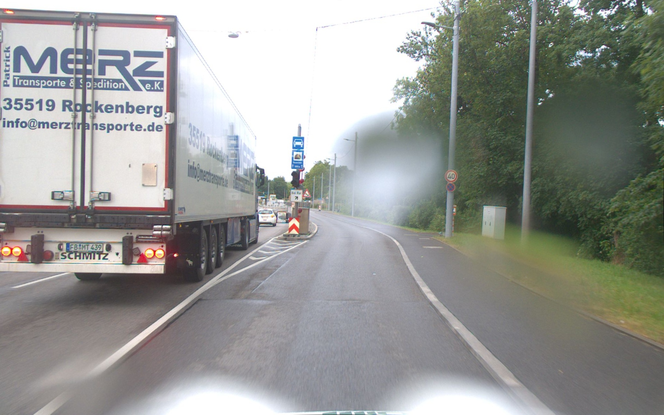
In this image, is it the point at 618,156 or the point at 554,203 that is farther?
the point at 554,203

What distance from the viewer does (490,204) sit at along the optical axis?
115ft

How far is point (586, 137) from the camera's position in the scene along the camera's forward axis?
24661mm

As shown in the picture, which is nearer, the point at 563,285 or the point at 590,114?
the point at 563,285

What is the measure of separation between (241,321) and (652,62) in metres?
9.73

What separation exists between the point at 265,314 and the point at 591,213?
2029cm

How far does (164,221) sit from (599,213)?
2153cm

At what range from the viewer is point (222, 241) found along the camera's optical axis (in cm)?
1349

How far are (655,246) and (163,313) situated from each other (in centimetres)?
1287

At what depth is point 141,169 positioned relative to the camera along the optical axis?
24.2ft

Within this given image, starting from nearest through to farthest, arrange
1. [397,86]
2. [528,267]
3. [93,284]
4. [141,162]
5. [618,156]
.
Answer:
[141,162], [93,284], [528,267], [618,156], [397,86]

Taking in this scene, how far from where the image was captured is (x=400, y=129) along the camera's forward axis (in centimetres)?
5761

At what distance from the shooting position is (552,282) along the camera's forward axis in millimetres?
10965

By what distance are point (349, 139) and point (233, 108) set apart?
62019mm

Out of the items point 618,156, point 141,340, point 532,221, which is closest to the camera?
point 141,340

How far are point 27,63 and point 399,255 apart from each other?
12.7 meters

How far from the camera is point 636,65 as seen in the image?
11631mm

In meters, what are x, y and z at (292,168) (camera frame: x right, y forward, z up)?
(-2.16, 27.10, 1.65)

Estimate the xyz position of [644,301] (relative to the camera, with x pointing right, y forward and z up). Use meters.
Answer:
(4.80, 8.74, -1.45)

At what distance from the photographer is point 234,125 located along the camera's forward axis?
1442cm

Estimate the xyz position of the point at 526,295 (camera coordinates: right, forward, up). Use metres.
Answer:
(3.26, 9.62, -1.51)

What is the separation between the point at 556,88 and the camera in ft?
98.2

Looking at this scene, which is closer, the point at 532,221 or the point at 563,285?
the point at 563,285
